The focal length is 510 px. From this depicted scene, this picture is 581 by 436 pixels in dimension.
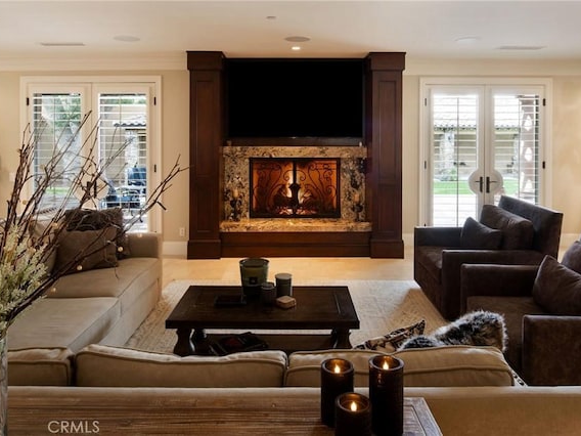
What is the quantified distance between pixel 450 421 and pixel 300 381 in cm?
38

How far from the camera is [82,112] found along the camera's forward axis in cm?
693

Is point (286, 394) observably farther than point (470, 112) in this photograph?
No

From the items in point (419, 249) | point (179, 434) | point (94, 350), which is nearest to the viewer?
point (179, 434)

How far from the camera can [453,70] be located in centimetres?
709

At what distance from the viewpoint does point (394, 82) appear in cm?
663

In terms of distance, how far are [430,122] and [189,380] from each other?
6.47 metres

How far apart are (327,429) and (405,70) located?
6.66 m

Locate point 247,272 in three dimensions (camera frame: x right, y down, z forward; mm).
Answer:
(-293, 370, 3448)

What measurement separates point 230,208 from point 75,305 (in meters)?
4.08

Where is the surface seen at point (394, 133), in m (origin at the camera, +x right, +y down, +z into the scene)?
(1.37, -1.11, 6.70)

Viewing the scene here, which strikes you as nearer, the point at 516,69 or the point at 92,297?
the point at 92,297

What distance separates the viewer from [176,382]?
1.34 meters

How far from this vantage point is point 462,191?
721 cm

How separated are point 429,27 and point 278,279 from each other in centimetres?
347

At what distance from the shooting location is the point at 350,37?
5.80 meters

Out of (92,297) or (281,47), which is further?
(281,47)

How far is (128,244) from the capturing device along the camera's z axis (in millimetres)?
4499

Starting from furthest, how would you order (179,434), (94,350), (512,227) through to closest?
(512,227) > (94,350) > (179,434)

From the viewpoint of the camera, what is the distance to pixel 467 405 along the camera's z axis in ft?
4.05

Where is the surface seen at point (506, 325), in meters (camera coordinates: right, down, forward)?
(1.20, 0.60, 2.81)

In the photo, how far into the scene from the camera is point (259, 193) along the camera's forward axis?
7228mm

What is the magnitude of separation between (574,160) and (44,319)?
7.15 m
